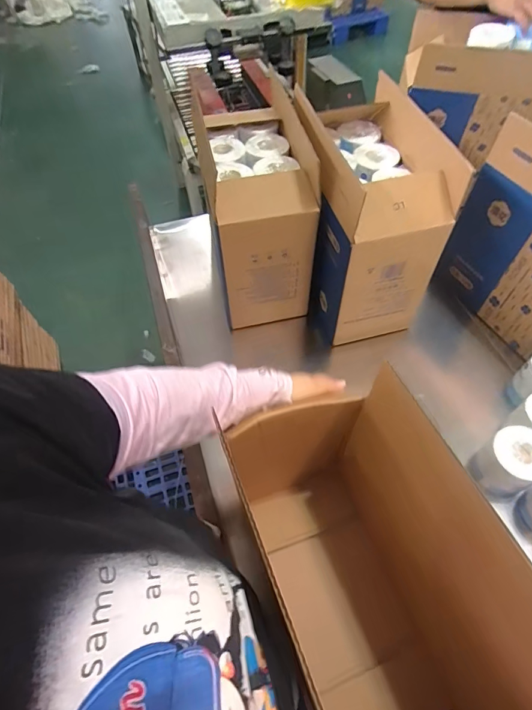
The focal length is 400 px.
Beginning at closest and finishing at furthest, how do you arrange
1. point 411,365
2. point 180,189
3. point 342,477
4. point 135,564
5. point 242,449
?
point 135,564
point 242,449
point 342,477
point 411,365
point 180,189

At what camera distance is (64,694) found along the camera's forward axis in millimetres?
180

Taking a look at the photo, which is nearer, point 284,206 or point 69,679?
point 69,679

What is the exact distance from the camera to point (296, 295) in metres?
0.968

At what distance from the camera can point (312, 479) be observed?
773 mm

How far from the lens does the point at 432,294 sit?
112.3cm

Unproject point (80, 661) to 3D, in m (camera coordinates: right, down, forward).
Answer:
(-0.087, 0.143, 0.188)

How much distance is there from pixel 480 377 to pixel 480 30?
0.872 m

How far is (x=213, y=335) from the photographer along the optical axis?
1.216 metres

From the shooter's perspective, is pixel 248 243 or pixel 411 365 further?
pixel 411 365

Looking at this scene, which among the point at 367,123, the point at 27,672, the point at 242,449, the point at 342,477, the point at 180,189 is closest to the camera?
the point at 27,672

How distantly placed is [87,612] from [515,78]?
1.320 meters

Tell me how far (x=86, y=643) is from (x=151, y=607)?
0.126 ft

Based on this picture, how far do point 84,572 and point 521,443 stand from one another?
2.518ft

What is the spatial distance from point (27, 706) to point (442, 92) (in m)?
1.326

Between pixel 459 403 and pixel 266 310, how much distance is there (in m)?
0.593

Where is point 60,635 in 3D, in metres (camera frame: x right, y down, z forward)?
(-0.094, 0.129, 0.184)

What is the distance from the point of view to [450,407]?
1097mm

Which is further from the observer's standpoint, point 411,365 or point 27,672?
point 411,365

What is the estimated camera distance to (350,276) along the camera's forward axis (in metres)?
0.779

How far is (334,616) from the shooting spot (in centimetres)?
67.9

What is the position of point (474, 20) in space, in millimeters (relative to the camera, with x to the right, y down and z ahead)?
(566, -911, 1058)

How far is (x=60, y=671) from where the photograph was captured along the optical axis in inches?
7.13
